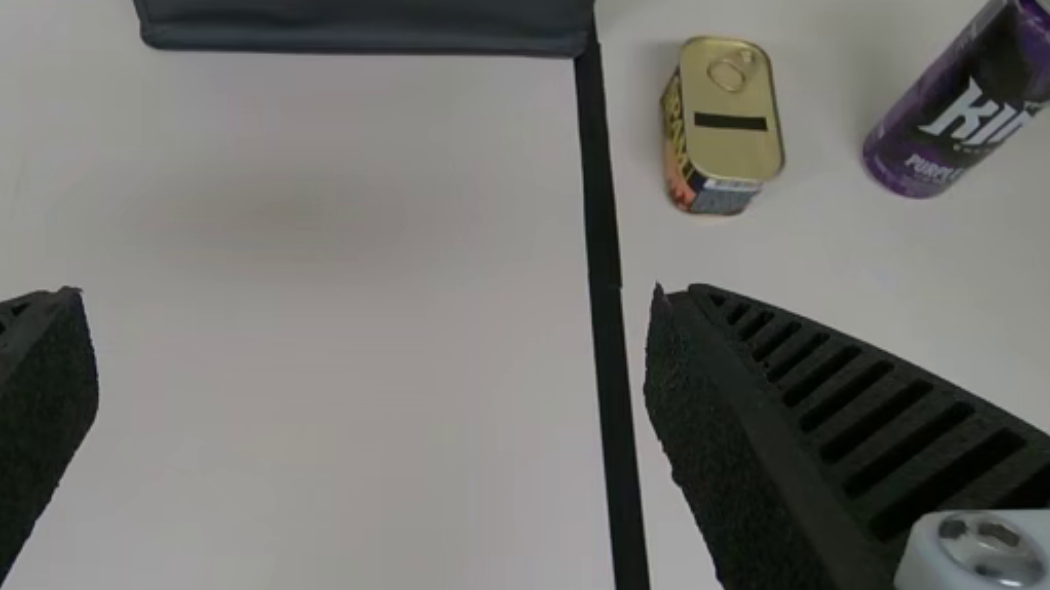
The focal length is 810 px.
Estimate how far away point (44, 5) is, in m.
0.559
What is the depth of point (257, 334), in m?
0.459
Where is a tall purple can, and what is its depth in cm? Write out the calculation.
Position in the image: (981, 85)
Edges: (954, 40), (1035, 113)
Apparent size = √((1035 − 954)² + (113 − 40)²) = 109 px
Physical size ≈ 5.4 cm
Distance from the camera = focal length × physical size ÷ apparent size = 810 × 5.4 ÷ 109 = 40.1 cm
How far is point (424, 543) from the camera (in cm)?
41.2
